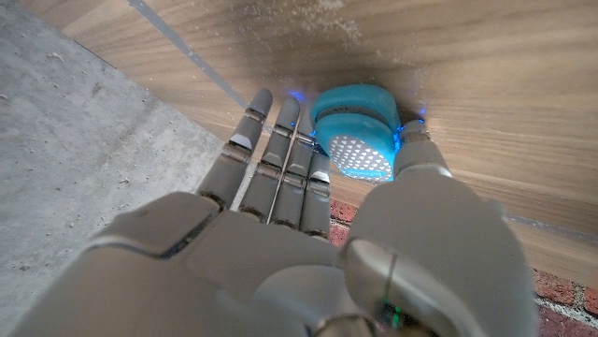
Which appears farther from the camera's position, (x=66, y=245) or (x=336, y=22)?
(x=66, y=245)

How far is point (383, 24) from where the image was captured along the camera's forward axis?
0.284ft

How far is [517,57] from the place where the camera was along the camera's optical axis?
0.254ft

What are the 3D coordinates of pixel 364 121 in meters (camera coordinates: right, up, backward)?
(0.032, 0.026, -0.108)

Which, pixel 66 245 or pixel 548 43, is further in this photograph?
pixel 66 245

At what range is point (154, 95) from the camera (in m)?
0.339

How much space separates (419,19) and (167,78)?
272mm

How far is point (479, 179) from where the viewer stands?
0.546ft

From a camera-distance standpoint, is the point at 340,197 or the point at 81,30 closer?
the point at 81,30

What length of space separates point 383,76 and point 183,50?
162 mm

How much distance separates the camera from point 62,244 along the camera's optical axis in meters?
0.299

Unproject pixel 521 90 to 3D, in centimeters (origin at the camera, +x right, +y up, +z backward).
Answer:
(9.3, 3.3, -8.8)

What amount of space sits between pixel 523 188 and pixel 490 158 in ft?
0.151

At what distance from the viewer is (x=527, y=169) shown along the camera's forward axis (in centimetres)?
13.3

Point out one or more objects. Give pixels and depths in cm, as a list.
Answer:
- wooden desk (505, 84): 8.9 cm

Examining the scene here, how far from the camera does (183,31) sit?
149mm

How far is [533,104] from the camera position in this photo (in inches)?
3.60

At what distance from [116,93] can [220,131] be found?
15.1 centimetres
